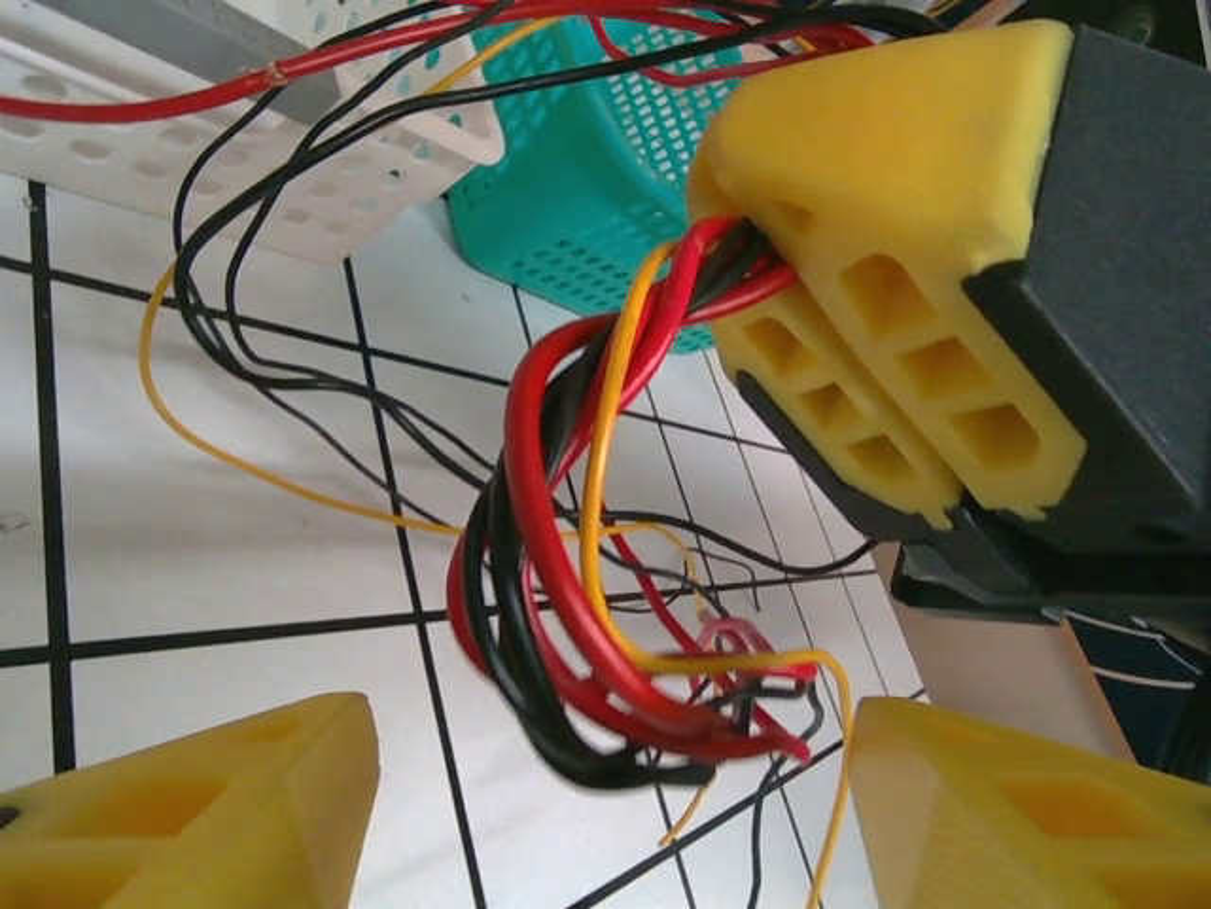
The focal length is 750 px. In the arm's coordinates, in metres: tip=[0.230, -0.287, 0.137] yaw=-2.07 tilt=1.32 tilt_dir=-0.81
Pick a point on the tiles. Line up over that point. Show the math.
Tiles: at (228, 569)
Where the gripper would land: (141, 877)
Offset right in the picture ≈ -0.007 m (measured parallel to the ground, though from here the point appears right of the landing spot)
Offset up in the picture ≈ 0.071 m
Picture right, in the arm's axes = (cos(yaw), sin(yaw)) = (cos(-2.07), sin(-2.07)) = (-0.479, -0.878)
Picture up, in the arm's axes = (-sin(yaw), cos(yaw)) = (0.878, -0.479)
Move = offset right × picture right + offset up × picture up = -0.007 × (-0.479, -0.878) + 0.071 × (0.878, -0.479) = (0.066, -0.028) m
Goal = tip + move = (0.230, -0.287) + (0.066, -0.028) = (0.296, -0.315) m
Distance to move = √(0.066² + (-0.028)²) = 0.072 m
Lined up before the move (within 0.02 m)? 0.072 ≥ 0.02, so no
